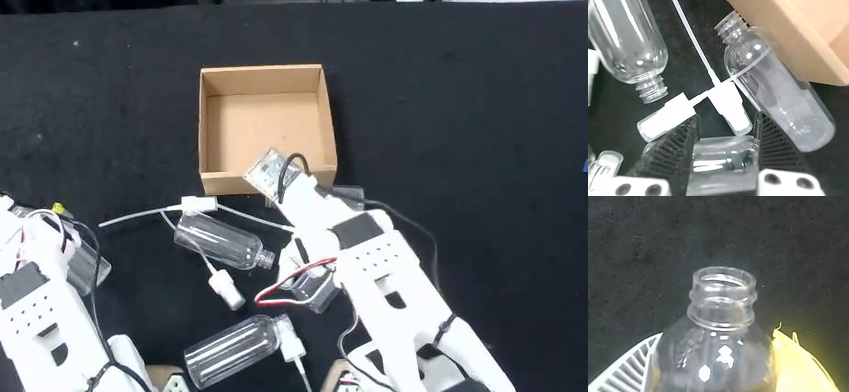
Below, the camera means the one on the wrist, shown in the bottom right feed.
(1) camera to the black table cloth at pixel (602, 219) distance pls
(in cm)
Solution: 19.4 centimeters
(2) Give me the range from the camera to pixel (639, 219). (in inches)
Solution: 7.8 inches
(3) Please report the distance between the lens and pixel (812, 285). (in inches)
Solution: 8.4 inches
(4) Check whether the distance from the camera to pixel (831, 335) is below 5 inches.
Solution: No
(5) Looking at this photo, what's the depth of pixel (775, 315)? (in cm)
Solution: 20.4 centimeters
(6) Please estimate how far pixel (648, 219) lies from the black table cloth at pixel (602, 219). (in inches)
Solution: 1.1 inches
